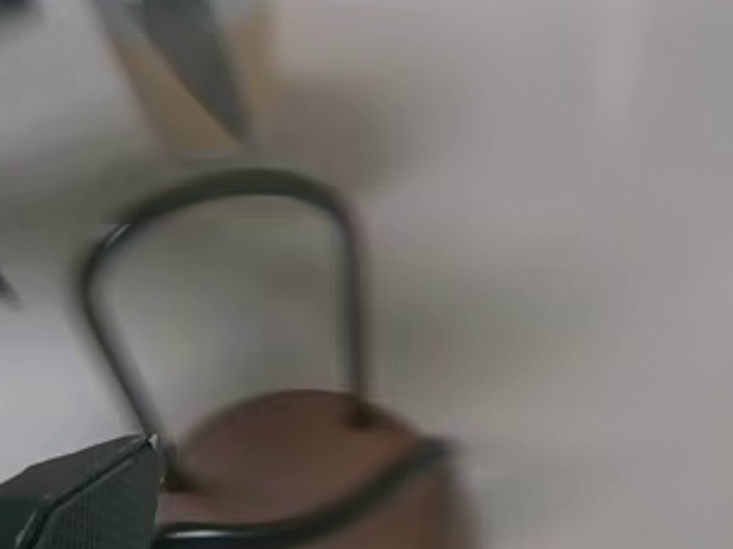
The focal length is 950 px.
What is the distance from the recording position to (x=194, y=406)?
1.018 ft

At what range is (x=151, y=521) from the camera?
0.320 ft

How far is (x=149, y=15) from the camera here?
0.897ft

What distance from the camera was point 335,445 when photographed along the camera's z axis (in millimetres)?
304

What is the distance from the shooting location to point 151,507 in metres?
0.098

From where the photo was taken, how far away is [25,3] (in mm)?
269

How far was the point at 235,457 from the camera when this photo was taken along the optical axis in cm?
29.9

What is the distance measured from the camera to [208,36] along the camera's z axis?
0.261 meters

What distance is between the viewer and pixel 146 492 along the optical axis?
0.097 meters
